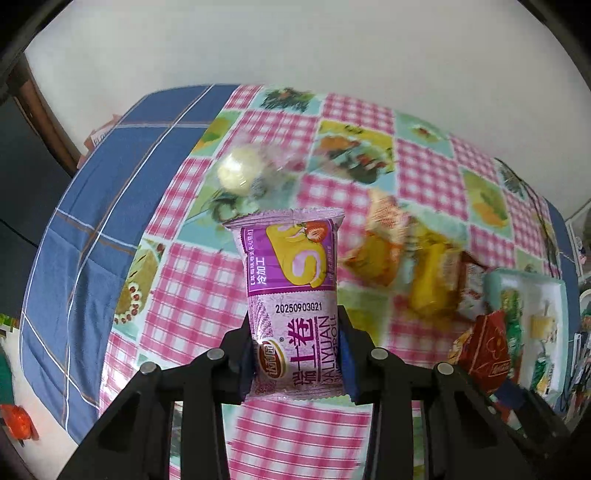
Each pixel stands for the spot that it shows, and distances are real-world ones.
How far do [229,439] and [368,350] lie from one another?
0.180 meters

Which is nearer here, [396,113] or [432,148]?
[432,148]

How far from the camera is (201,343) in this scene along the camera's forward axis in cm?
19.2

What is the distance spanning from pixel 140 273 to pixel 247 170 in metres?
0.164

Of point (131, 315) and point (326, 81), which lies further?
point (326, 81)

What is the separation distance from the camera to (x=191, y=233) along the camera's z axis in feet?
0.768

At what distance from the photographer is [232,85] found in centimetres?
35.4

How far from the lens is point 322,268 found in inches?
3.88

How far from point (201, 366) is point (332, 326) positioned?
0.056 m

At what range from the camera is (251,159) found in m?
0.215

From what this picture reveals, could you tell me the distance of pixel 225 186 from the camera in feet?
0.760

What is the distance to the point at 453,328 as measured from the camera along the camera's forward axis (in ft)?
0.665

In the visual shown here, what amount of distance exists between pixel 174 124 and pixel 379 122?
35.1 cm

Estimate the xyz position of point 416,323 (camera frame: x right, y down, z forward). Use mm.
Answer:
(128, 73, 206)

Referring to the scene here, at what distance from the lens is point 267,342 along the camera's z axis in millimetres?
89

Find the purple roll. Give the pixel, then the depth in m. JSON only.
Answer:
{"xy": [294, 295], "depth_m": 0.093}

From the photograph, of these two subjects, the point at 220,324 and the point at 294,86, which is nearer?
the point at 220,324

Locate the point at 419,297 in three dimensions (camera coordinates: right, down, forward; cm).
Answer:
(11.5, 4.1, 18.5)
